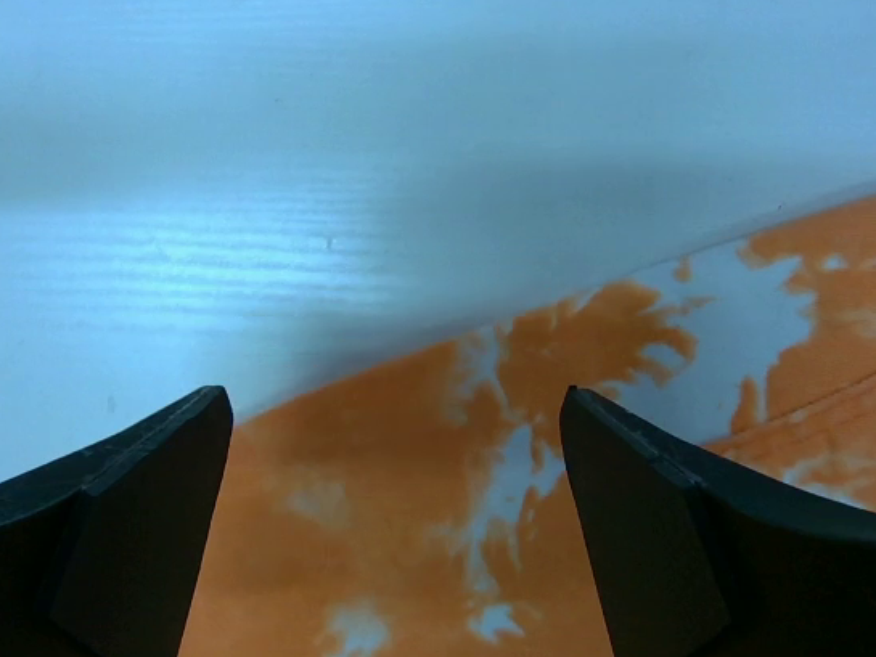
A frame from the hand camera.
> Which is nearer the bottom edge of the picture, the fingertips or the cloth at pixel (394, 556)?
the cloth at pixel (394, 556)
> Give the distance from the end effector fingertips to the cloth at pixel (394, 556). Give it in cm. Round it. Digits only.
7
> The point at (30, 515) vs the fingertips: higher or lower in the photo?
lower
